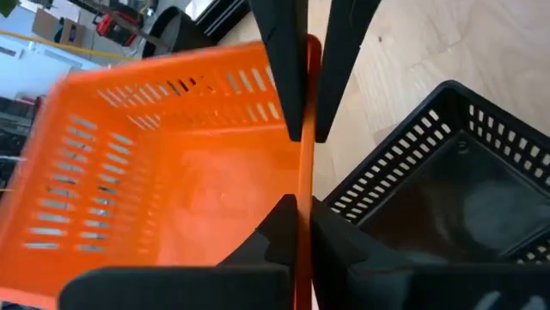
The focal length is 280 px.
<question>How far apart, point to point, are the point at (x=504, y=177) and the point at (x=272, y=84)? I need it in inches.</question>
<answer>6.9 inches.</answer>
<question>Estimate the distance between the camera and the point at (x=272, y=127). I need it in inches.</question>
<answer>6.8 inches.</answer>
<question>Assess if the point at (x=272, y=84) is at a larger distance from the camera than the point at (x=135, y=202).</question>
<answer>No.</answer>
